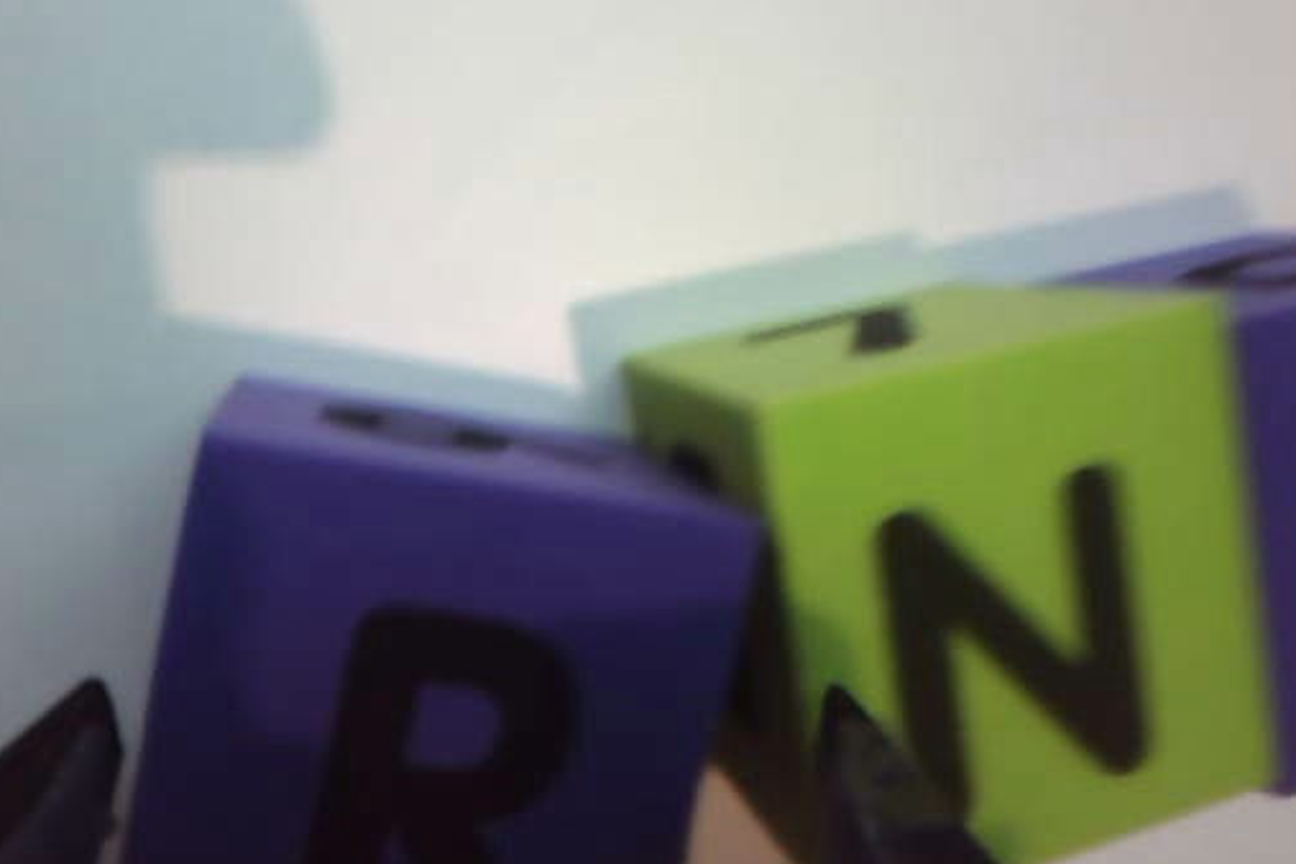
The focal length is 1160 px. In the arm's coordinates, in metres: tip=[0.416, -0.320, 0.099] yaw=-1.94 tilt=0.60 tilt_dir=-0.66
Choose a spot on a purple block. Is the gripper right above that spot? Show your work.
Purple block: at (448, 645)
Where the gripper would land: (459, 715)
Error right in the picture ≈ -0.001 m
Error up in the picture ≈ 0.006 m
Picture right, in the arm's axes = (cos(yaw), sin(yaw)) = (cos(-1.94), sin(-1.94)) = (-0.361, -0.933)
Picture up, in the arm's axes = (-sin(yaw), cos(yaw)) = (0.933, -0.361)
Move = error right · picture right + error up · picture up = -0.001 · (-0.361, -0.933) + 0.006 · (0.933, -0.361) = (0.006, -0.001) m
Goal = tip + move = (0.416, -0.320) + (0.006, -0.001) = (0.422, -0.321) m
Distance to move = √(0.006² + (-0.001)²) = 0.006 m
Lined up (within 0.02 m)? 0.006 < 0.02, so yes
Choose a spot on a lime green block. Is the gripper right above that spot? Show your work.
Lime green block: at (990, 425)
Where the gripper would land: (459, 715)
Error right in the picture ≈ 0.049 m
Error up in the picture ≈ 0.024 m
Picture right, in the arm's axes = (cos(yaw), sin(yaw)) = (cos(-1.94), sin(-1.94)) = (-0.361, -0.933)
Picture up, in the arm's axes = (-sin(yaw), cos(yaw)) = (0.933, -0.361)
Move = error right · picture right + error up · picture up = 0.049 · (-0.361, -0.933) + 0.024 · (0.933, -0.361) = (0.005, -0.054) m
Goal = tip + move = (0.416, -0.320) + (0.005, -0.054) = (0.421, -0.374) m
Distance to move = √(0.005² + (-0.054)²) = 0.054 m
Lined up (within 0.02 m)? 0.054 ≥ 0.02, so no
